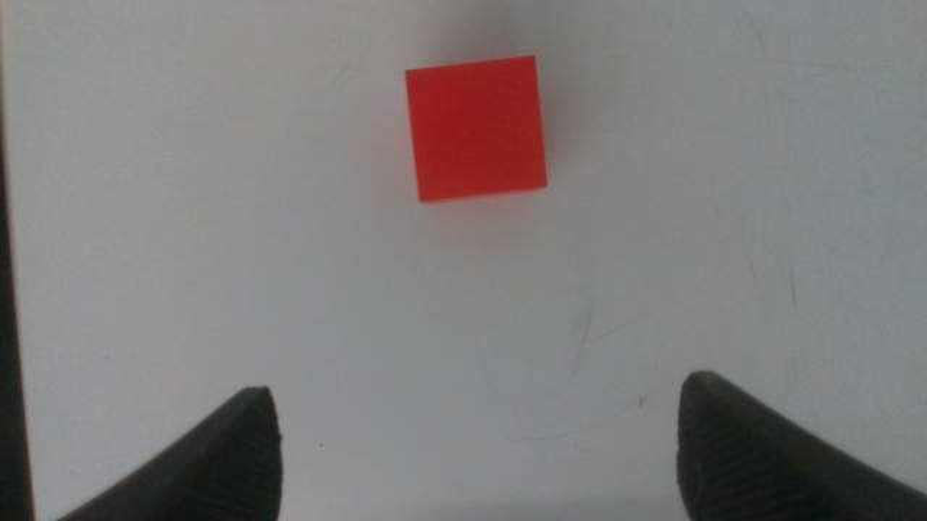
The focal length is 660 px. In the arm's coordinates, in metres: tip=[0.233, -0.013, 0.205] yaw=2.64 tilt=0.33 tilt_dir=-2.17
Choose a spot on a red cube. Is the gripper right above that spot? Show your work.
Red cube: at (477, 128)
Spot straight below the gripper: (462, 317)
Gap right in the image: about 0.007 m
Gap up in the image: about 0.076 m
Image right, in the arm's axes = (cos(yaw), sin(yaw)) = (cos(2.64), sin(2.64)) = (-0.877, 0.481)
Image up, in the arm's axes = (-sin(yaw), cos(yaw)) = (-0.481, -0.877)
Move = gap right * image right + gap up * image up = 0.007 * (-0.877, 0.481) + 0.076 * (-0.481, -0.877) = (-0.043, -0.063) m
Goal = tip + move = (0.233, -0.013) + (-0.043, -0.063) = (0.190, -0.076) m
Distance to move = sqrt((-0.043)^2 + (-0.063)^2) = 0.076 m
Lined up (within 0.02 m)? 0.076 >= 0.02, so no
